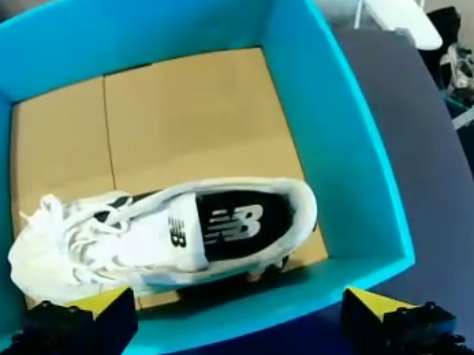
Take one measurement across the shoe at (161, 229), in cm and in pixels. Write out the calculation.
Actual span ~ 6.9 cm
Edges: (158, 191), (168, 289)
Span in pixels = sqrt((168 - 158)**2 + (289 - 191)**2) = 99 px
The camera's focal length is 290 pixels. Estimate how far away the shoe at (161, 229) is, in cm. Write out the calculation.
Depth = focal length * actual span / span in pixels = 290 * 6.9 / 99 = 20.2 cm
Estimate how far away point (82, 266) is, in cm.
19.0
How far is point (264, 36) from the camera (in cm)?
33.2
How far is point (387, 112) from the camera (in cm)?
37.4
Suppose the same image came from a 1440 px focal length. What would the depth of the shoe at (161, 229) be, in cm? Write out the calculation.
Depth = focal length * actual span / span in pixels = 1440 * 6.9 / 99 = 100.4 cm
